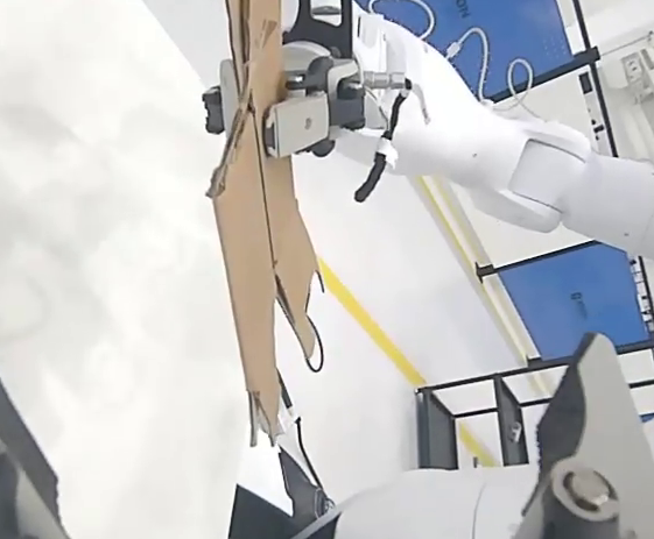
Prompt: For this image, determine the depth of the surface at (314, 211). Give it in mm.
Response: 2311 mm.

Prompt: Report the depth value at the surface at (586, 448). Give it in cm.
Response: 9.2 cm.

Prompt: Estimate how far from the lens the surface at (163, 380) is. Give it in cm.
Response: 49.8 cm.

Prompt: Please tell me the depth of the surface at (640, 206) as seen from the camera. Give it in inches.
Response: 21.4 in.

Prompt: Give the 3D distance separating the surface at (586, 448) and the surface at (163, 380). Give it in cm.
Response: 45.5 cm.

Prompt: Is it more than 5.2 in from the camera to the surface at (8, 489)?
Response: No.

